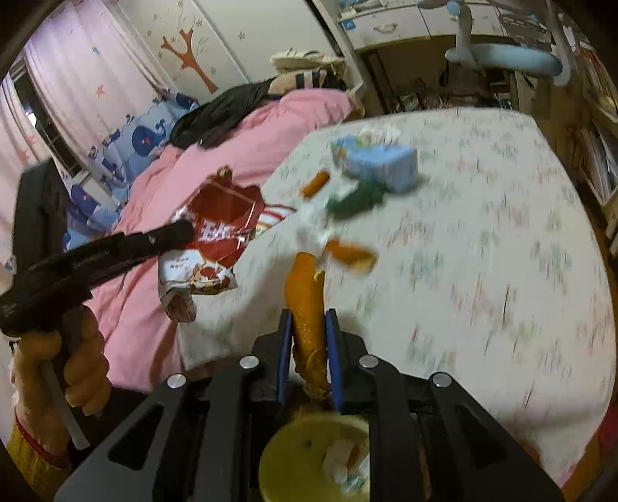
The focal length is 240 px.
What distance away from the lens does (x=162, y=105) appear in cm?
110.3

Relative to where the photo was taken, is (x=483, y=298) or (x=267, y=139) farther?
(x=267, y=139)

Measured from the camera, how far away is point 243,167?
45.9 centimetres

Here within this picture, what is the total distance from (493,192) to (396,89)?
1547 millimetres

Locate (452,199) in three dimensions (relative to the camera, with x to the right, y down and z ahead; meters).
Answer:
(0.154, -0.064, 0.216)

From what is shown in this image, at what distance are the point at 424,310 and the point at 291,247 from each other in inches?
6.60

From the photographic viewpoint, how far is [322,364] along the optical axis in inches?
3.85

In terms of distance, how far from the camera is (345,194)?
258 millimetres

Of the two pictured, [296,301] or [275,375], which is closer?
[275,375]

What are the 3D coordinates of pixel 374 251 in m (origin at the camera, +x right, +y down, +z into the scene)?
(0.063, -0.007, 0.221)

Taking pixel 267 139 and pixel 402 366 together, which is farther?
pixel 267 139

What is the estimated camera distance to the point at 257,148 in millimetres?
502

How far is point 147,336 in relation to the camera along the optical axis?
0.899 feet

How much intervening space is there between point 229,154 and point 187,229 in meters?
0.442

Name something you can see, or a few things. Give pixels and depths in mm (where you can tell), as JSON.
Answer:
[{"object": "dark green wrapper", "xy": [355, 198], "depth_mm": 255}, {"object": "pink quilt", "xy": [247, 155], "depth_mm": 488}, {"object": "pale floral cloth", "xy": [483, 251], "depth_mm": 164}, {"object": "light blue carton", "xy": [386, 163], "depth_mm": 233}, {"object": "curved orange peel strip", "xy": [307, 305], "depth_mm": 114}, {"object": "round yellow bin", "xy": [294, 447]}]

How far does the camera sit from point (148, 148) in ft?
3.730

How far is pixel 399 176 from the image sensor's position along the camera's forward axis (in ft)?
0.779

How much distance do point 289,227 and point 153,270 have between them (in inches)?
9.33
